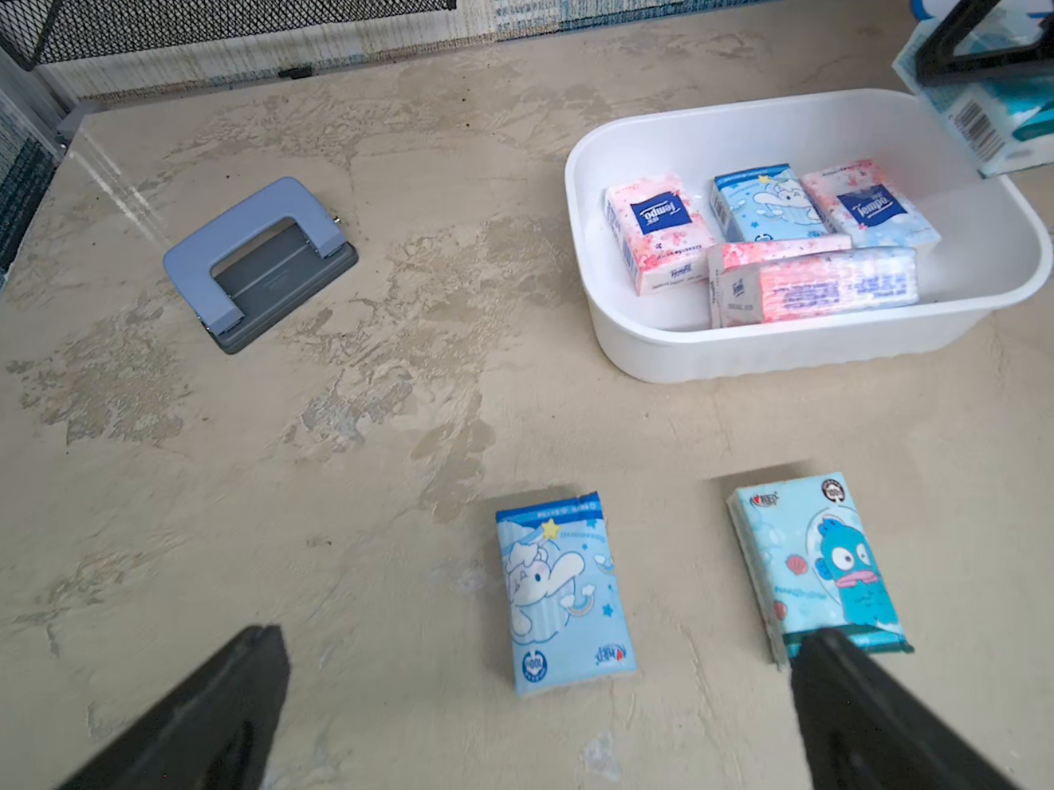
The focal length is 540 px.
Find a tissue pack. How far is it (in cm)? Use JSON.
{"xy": [810, 557], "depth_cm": 23.5}
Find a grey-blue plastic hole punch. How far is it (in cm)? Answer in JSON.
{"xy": [241, 298], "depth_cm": 35.0}
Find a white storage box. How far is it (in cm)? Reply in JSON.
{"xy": [985, 269], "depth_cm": 30.4}
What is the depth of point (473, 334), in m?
0.341
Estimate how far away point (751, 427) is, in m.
0.297
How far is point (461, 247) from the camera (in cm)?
38.1
